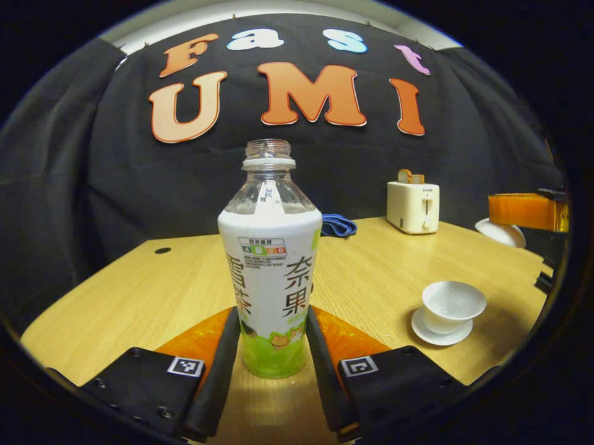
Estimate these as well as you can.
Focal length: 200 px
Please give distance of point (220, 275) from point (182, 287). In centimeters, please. 8.2 cm
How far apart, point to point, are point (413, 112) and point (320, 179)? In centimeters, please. 51.3 cm
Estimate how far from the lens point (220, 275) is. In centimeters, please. 35.6 cm
